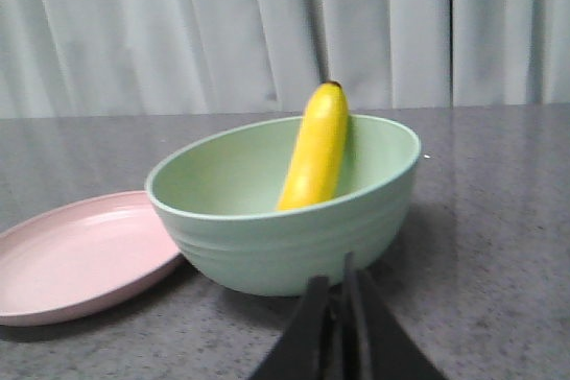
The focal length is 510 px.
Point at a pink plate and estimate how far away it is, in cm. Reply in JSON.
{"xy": [79, 258], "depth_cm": 47.1}
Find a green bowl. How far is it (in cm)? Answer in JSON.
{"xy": [214, 192], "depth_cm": 44.8}
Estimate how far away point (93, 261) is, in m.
0.46
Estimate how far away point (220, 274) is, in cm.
33.5
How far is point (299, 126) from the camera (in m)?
0.48
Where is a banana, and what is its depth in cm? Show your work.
Location: (311, 179)
Opposite edges: (295, 142), (341, 156)
Size in pixels = √((341 - 295)² + (156 - 142)²) = 48 px
Physical size ≈ 4.1 cm
Distance from the camera = focal length · physical size / size in pixels = 510 · 4.1 / 48 = 43.6 cm
